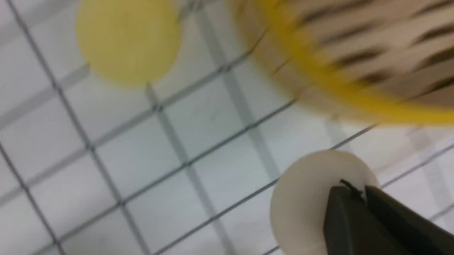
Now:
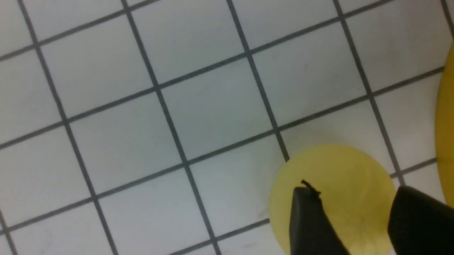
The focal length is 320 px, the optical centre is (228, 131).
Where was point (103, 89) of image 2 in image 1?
out of view
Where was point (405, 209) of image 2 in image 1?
on the gripper
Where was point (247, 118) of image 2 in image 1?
out of view
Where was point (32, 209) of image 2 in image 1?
out of view
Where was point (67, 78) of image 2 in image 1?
out of view
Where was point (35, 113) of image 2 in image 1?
out of view
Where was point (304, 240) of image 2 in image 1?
on the gripper
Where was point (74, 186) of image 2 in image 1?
out of view
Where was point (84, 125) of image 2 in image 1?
out of view
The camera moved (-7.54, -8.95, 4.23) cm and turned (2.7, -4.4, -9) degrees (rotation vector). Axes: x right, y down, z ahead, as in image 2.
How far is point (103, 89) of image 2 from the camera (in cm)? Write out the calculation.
Same point in image 1: out of view, so can't triangulate
Depth by eye ≈ 16.2 cm
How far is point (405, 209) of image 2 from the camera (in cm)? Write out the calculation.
Same point in image 1: it moves with the camera, so can't triangulate
Depth by eye ≈ 10.3 cm
